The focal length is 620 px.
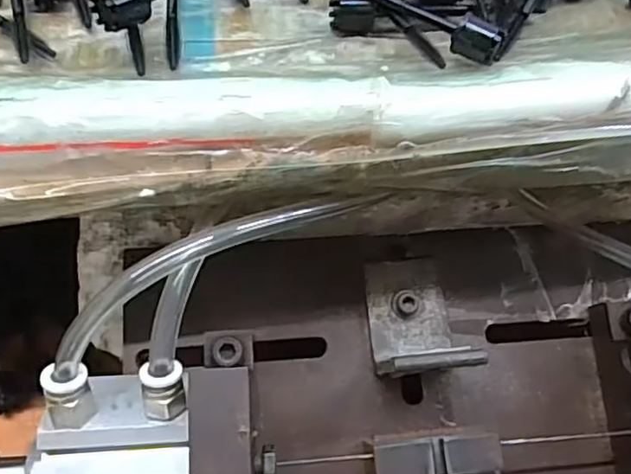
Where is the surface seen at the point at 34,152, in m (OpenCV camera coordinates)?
(-0.090, -0.027, 0.200)

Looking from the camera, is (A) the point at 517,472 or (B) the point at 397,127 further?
(A) the point at 517,472

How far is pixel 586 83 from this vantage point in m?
0.217

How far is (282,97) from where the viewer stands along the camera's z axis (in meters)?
0.206

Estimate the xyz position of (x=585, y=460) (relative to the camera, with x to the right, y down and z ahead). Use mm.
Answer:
(120, 99, 276)

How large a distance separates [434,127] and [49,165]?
0.416 feet

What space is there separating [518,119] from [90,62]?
0.158 m

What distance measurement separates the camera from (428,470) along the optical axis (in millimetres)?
237

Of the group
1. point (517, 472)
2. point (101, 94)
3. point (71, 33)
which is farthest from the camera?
point (517, 472)

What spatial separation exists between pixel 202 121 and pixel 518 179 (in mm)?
115

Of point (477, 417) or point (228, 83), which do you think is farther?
point (477, 417)

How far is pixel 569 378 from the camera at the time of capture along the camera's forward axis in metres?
0.282

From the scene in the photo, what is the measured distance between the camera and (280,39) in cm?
24.5

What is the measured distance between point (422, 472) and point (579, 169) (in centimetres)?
12.8

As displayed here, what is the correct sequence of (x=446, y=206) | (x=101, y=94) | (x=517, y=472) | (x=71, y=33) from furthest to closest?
(x=446, y=206) → (x=517, y=472) → (x=71, y=33) → (x=101, y=94)

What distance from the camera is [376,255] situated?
289mm

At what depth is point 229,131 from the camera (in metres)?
0.205

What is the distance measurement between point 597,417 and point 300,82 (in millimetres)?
197

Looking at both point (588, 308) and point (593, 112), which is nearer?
point (593, 112)

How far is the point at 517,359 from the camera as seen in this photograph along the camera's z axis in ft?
0.916

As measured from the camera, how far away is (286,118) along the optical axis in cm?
20.4

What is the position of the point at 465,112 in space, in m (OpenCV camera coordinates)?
(0.051, -0.042, 0.211)

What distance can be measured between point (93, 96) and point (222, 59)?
5.4 cm
